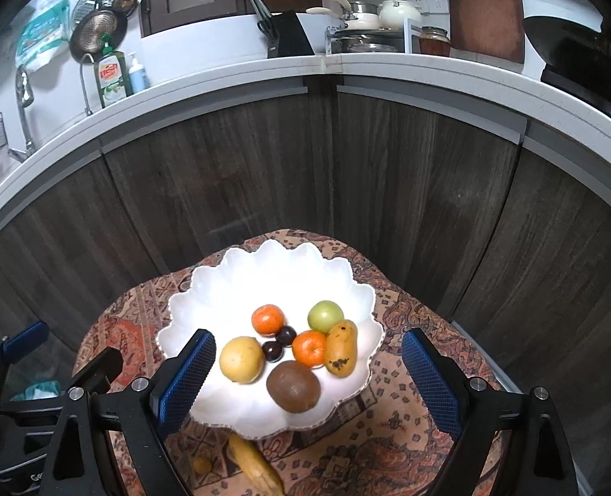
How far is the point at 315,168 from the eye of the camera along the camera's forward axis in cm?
55.2

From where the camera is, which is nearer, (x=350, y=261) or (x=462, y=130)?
(x=462, y=130)

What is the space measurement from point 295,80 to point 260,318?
16.68 inches

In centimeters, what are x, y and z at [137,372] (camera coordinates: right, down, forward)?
(-26.3, 18.9, 29.7)

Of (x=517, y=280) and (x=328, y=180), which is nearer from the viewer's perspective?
(x=517, y=280)

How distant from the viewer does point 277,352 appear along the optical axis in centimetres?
30.2

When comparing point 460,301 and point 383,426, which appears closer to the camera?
point 383,426

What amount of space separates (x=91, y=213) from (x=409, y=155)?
55.9 centimetres

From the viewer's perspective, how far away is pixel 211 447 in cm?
22.3

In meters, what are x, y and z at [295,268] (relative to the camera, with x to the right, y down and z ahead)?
(-0.016, 0.031, 0.389)

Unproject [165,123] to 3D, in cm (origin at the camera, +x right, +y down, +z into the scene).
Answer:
(-23.6, -21.3, 34.7)

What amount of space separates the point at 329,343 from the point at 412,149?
11.36 inches

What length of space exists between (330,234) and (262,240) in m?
0.244

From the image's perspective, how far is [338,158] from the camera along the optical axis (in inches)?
20.57

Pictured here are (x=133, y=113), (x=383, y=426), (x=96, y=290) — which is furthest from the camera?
(x=96, y=290)

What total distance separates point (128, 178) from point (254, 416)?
1.402 feet

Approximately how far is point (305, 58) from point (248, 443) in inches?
23.30

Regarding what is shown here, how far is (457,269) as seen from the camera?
0.336 m

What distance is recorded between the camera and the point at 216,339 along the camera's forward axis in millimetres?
334

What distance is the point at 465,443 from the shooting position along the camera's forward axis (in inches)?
1.65

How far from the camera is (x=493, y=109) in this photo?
0.620 ft

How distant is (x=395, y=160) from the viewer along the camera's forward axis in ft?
1.224

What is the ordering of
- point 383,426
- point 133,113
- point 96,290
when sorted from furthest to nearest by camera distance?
point 96,290 > point 133,113 > point 383,426
